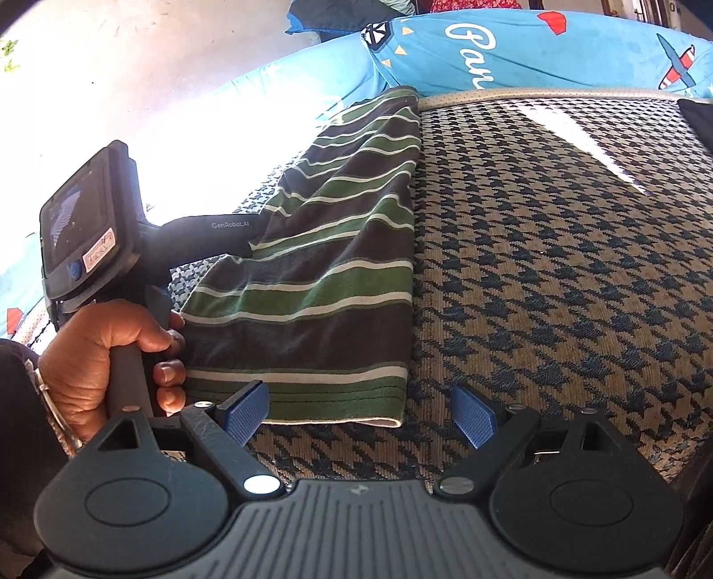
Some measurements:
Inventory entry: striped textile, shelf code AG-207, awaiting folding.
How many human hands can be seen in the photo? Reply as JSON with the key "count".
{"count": 1}
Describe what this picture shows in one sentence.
A hand holds a black gripper device in front of a green, dark and cream striped cloth laid on a houndstooth-patterned surface, with a blue printed fabric behind it.
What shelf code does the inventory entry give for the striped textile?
AG-207
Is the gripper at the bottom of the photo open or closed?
It is open
Kindly provide the distance between the navy-and-cream houndstooth woven bed cover at pixel (556, 267) and point (592, 171).
15.6cm
Which object has the greater depth, the striped knit garment at pixel (329, 267) or point (189, 102)?
point (189, 102)
